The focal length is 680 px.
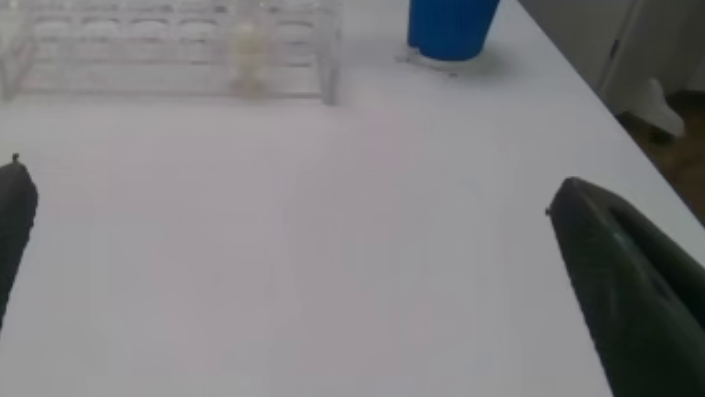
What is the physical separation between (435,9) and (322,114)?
12.4cm

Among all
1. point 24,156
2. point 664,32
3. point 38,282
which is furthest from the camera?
point 664,32

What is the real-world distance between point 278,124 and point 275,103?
28 mm

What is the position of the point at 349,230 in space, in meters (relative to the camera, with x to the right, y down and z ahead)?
(-0.003, 0.018, 0.384)

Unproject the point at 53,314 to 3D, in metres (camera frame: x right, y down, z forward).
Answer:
(-0.144, 0.055, 0.308)

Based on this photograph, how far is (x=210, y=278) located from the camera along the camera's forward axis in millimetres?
340

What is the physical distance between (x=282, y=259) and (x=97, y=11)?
240 mm

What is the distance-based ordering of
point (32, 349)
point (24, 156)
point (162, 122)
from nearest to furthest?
point (32, 349) < point (24, 156) < point (162, 122)

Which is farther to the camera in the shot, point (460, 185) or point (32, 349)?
point (460, 185)

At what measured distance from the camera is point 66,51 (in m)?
0.482

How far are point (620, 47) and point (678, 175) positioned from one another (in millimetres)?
341

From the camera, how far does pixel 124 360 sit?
294 millimetres

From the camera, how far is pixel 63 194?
37.8 cm

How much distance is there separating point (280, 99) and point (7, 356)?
267 mm

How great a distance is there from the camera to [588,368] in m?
0.328

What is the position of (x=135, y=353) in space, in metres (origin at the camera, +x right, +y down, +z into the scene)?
(-0.099, 0.071, 0.297)

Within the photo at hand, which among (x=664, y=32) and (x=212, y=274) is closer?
(x=212, y=274)

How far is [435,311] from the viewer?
1.124 feet

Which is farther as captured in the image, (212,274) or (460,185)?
(460,185)

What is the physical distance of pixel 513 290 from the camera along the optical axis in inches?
14.25

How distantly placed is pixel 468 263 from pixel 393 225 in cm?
4.6

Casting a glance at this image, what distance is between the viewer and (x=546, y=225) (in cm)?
40.8

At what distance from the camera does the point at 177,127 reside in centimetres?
44.6
